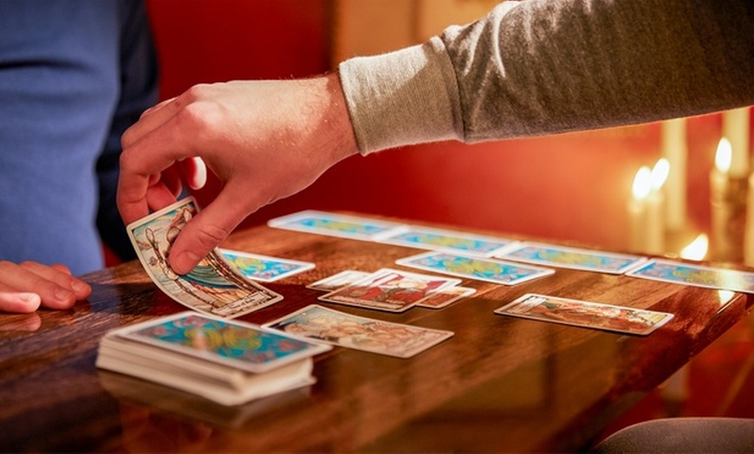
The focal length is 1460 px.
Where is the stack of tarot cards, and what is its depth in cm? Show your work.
Pixel: (211, 356)
Endpoints: (100, 346), (312, 365)
Size in the image = √((312 - 100)² + (365 - 346)²) = 213 px
Actual size ≈ 13.0 cm
Depth = focal length × actual size / size in the image = 1460 × 13.0 / 213 = 89.1 cm
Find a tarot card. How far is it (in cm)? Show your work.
Pixel: (223, 341)
Endpoints: (119, 331), (327, 350)
Size in the image = √((327 - 119)² + (350 - 331)²) = 209 px
Actual size ≈ 13.0 cm
Depth = focal length × actual size / size in the image = 1460 × 13.0 / 209 = 90.8 cm
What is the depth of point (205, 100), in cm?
101.6
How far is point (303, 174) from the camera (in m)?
1.039
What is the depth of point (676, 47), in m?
0.996
